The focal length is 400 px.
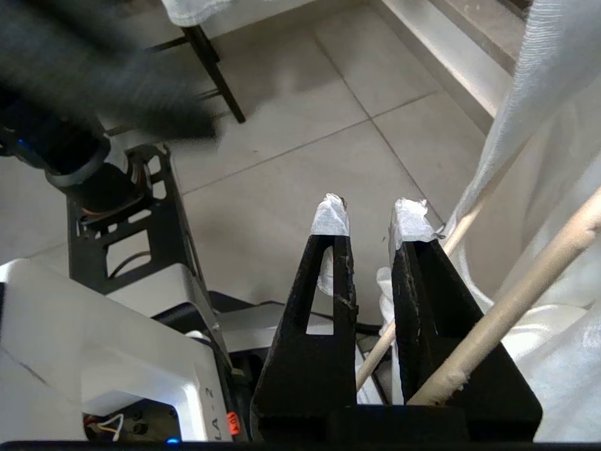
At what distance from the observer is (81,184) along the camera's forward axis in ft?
1.637

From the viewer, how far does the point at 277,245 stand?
1.046 m

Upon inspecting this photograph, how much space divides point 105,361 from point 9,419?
9.4cm

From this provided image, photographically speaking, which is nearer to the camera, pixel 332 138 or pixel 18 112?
pixel 18 112

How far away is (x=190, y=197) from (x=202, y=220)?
10.4cm

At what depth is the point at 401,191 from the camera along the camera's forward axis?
1.053 meters

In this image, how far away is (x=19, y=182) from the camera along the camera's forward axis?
1451mm

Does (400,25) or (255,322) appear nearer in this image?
(255,322)

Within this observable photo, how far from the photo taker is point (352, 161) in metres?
1.143

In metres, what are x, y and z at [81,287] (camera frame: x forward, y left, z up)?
(0.275, 0.141, -0.040)

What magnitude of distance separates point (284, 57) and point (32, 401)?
1.440 m

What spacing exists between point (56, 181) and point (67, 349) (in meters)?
0.316

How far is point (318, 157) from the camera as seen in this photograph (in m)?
1.175

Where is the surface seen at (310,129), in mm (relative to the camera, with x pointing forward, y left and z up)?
(1244, -32, 290)

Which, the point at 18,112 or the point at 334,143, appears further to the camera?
the point at 334,143

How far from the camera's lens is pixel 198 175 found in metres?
1.243

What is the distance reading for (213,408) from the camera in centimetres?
38.5

